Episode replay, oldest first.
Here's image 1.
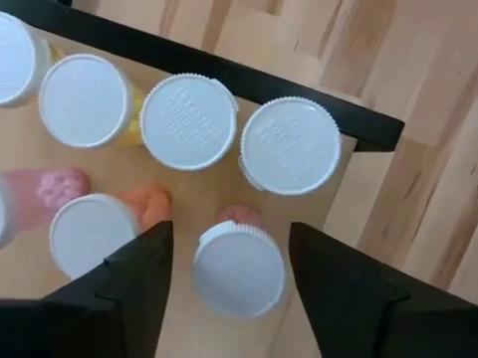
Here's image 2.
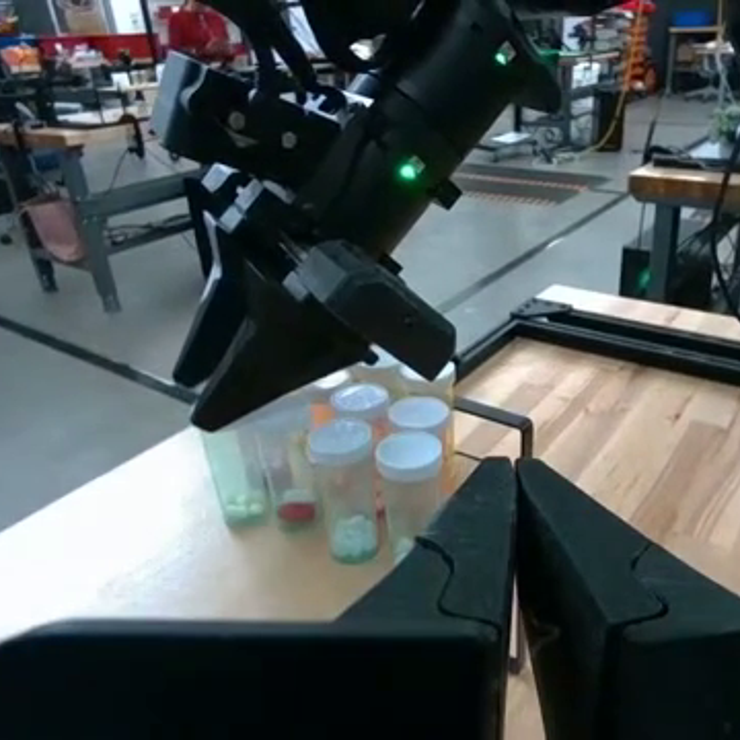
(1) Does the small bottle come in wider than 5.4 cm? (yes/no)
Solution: no
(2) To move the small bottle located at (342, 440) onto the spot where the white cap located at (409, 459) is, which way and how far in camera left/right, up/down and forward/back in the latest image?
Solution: right: 2.9 cm / down: 0.6 cm / back: 1.4 cm
